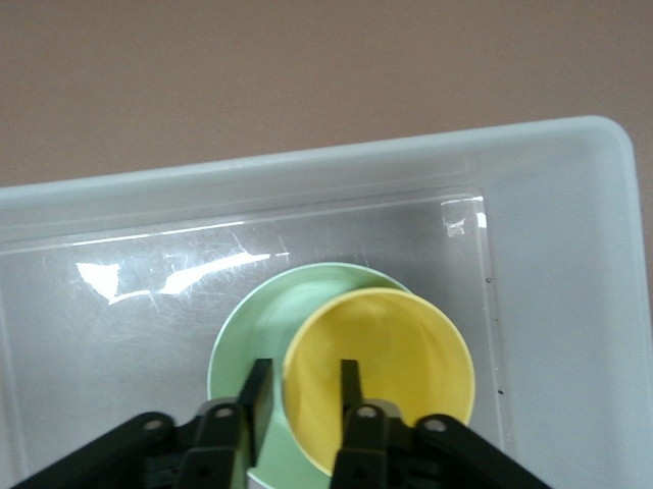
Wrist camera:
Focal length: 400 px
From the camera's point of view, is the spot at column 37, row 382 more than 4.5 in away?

yes

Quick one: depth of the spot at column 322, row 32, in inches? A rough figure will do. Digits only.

9

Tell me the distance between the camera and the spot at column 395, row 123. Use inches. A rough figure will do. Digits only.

9

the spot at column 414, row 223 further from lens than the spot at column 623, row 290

yes

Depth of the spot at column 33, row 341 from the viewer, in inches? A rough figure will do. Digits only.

9

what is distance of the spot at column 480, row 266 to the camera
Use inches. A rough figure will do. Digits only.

10

